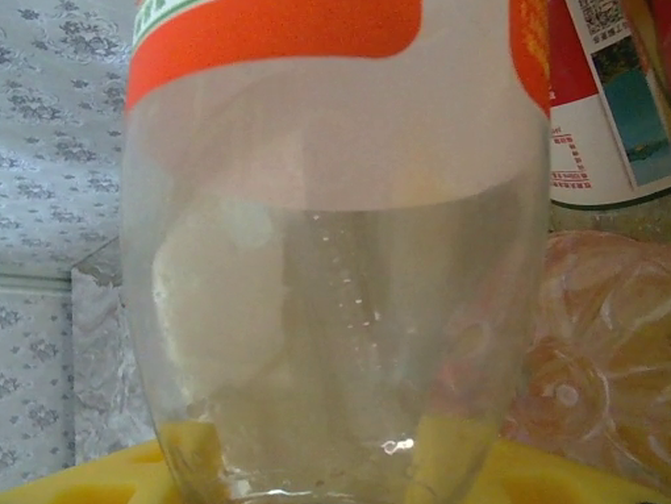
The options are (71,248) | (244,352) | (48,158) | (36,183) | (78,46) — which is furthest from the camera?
(71,248)

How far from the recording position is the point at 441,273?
0.07 metres

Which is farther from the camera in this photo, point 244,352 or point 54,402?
point 54,402

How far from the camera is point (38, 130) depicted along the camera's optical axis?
518mm

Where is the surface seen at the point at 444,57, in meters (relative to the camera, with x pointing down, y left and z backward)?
(-0.025, -0.014, -0.065)

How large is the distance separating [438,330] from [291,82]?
36 millimetres

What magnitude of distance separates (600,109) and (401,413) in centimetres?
11.4

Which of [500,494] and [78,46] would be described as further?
[78,46]

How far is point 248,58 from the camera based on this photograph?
2.47 inches

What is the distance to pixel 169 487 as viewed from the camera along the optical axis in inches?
2.66

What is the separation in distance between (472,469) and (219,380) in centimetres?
3.6

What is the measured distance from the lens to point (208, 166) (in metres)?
0.07

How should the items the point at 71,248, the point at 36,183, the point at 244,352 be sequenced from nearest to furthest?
the point at 244,352
the point at 36,183
the point at 71,248

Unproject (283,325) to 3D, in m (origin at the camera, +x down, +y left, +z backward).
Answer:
(0.009, 0.006, -0.061)

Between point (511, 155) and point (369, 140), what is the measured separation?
0.02 m

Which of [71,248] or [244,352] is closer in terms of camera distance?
[244,352]

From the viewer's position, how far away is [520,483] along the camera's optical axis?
0.235 ft

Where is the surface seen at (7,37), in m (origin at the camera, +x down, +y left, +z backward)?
(-0.173, 0.264, -0.398)

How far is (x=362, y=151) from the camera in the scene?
0.203 feet

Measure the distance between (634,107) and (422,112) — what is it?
0.324ft

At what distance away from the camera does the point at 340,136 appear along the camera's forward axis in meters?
0.06

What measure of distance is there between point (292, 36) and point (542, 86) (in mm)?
39

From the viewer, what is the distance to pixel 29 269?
34.62 inches
